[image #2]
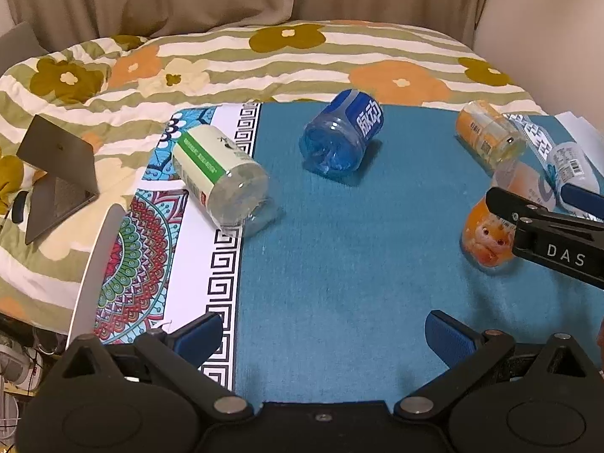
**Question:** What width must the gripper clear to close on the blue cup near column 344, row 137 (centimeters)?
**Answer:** Probably around 5.7 cm.

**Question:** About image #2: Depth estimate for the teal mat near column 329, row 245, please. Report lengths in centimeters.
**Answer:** 27.5 cm.

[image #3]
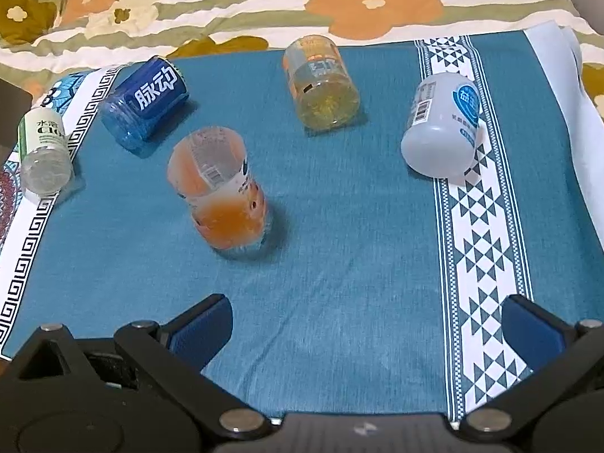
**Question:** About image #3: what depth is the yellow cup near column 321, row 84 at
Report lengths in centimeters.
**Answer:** It's roughly 34.7 cm from the lens.

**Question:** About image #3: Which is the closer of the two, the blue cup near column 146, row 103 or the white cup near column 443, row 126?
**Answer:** The white cup is nearer.

